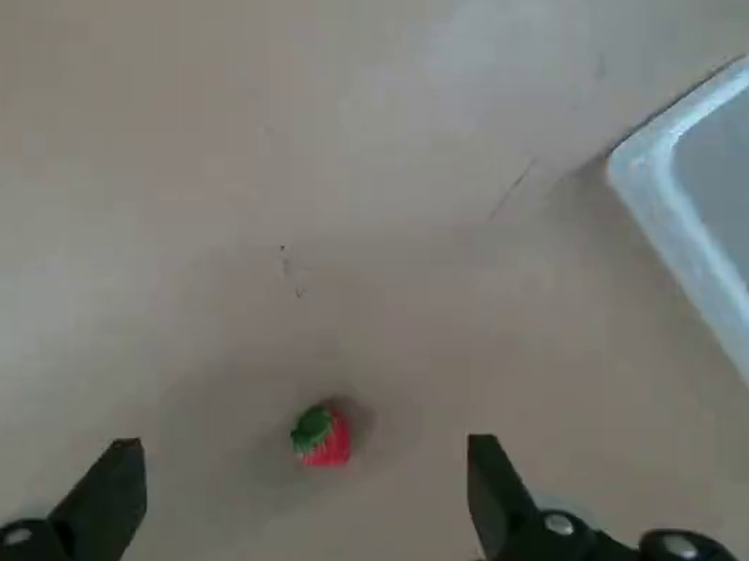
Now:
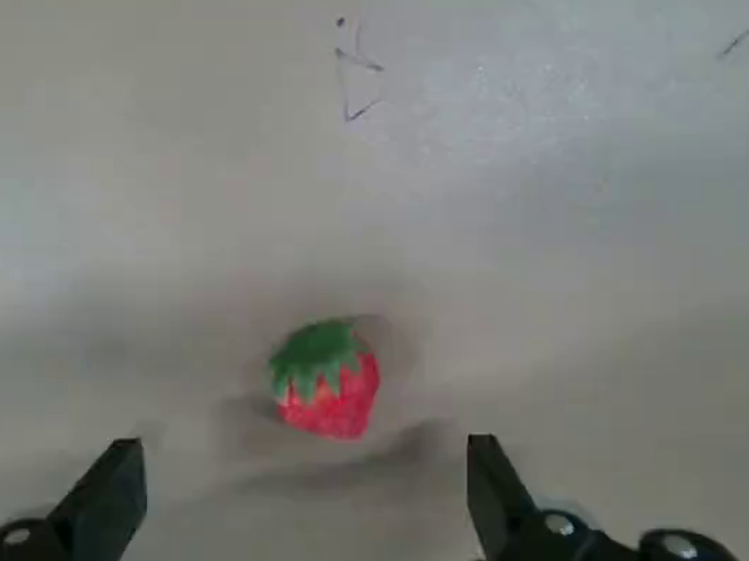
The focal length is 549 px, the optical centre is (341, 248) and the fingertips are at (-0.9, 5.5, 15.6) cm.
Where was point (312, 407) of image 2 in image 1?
[311, 456]
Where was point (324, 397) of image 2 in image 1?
[317, 451]
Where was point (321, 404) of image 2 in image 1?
[316, 454]
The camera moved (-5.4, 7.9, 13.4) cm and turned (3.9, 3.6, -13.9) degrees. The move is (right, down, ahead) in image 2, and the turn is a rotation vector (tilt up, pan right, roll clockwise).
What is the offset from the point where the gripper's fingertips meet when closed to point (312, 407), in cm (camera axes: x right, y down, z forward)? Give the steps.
In image 1: (311, 456)
Lens distortion: small
Without the rotation = (311, 456) rotated by (-3.9, -3.6, 13.9) degrees = (220, 483)
Disparity in x = 220 - 312 = -92 px
Pixels from centre = 220 - 341 = -121 px
Depth = (focal length * move right - pixels from centre * move ahead) / disparity = (549 * (-5.4) - (-121) * 13.4) / (-92) = (-2964.6 - (-1621.4)) / (-92) = -1343.2 / (-92) = 14.6 cm
Right of the camera = (x - centre x) * depth / focal length = (312 - 341) * 14.6 / 549 = -0.8 cm
Down from the camera = (y - centre y) * depth / focal length = (407 - 248) * 14.6 / 549 = 4.2 cm
From the fingertips = (right, down, depth) - fingertips = (-0.8, 4.2, 14.6) - (-0.9, 5.5, 15.6) = (0.1, -1.3, -1.0) cm
Is that point where the fingertips would close? maybe
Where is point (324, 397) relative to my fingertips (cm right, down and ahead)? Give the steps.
In image 1: (317, 451)
Lens distortion: small
Without the rotation = (317, 451) rotated by (-3.9, -3.6, 13.9) degrees = (227, 480)
Disparity in x = 227 - 324 = -97 px
Pixels from centre = 227 - 341 = -114 px
Depth = (focal length * move right - pixels from centre * move ahead) / disparity = (549 * (-5.4) - (-114) * 13.4) / (-97) = (-2964.6 - (-1527.6)) / (-97) = -1437 / (-97) = 14.8 cm
Right of the camera = (x - centre x) * depth / focal length = (324 - 341) * 14.8 / 549 = -0.5 cm
Down from the camera = (y - centre y) * depth / focal length = (397 - 248) * 14.8 / 549 = 4.0 cm
From the fingertips = (right, down, depth) - fingertips = (-0.5, 4.0, 14.8) - (-0.9, 5.5, 15.6) = (0.4, -1.5, -0.8) cm
Is that point where the fingertips would close? maybe
